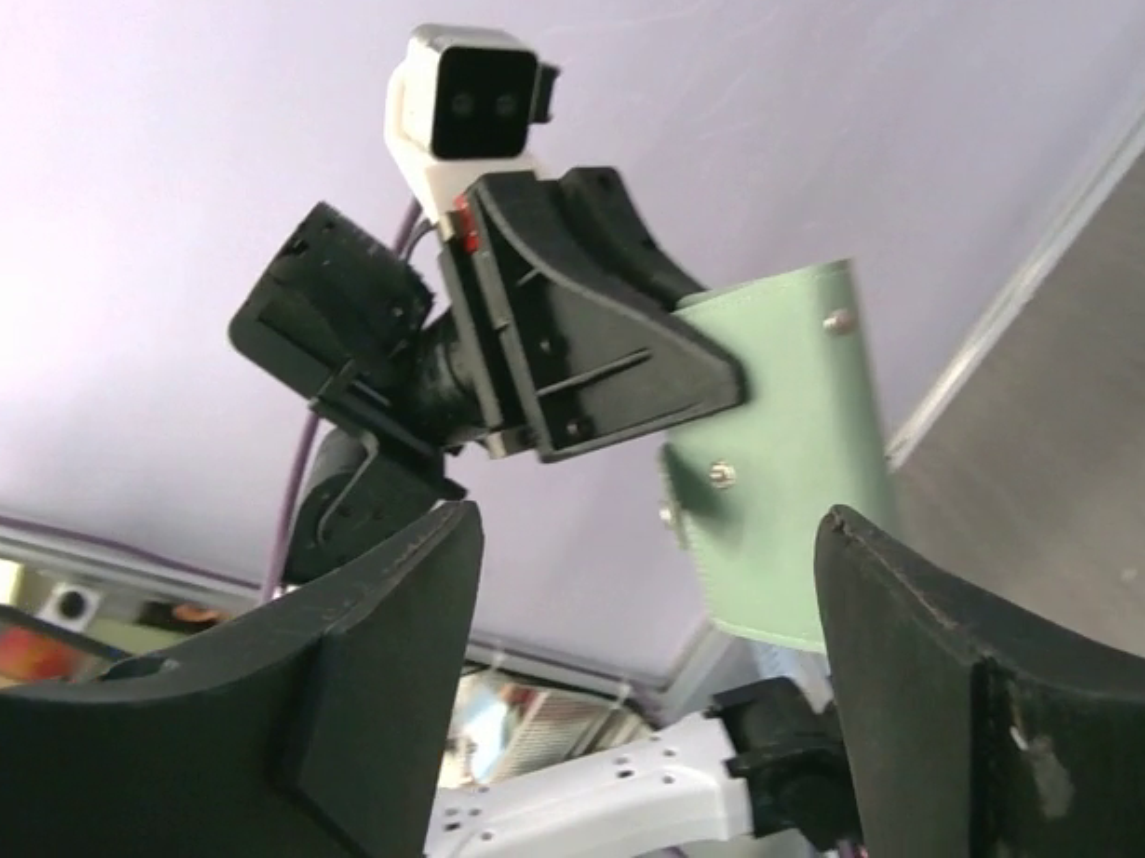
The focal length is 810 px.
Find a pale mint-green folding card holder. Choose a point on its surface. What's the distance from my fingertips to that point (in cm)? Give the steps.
Where the fingertips would meet: pixel (642, 519), depth ~ 14.9 cm
Pale mint-green folding card holder: pixel (781, 458), depth ~ 22.3 cm
Ahead = object depth - fingertip depth = 22.3 - 14.9 = 7.4 cm
Right of the fingertips ~ 3.7 cm
Down from the fingertips ~ -0.8 cm
Straight-line distance = sqrt(ahead**2 + right**2 + down**2) = sqrt(7.4**2 + 3.7**2 + (-0.8)**2) = 8.3 cm
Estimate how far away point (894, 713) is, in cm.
10.0
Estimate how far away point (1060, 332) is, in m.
0.576
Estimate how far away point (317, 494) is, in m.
0.351
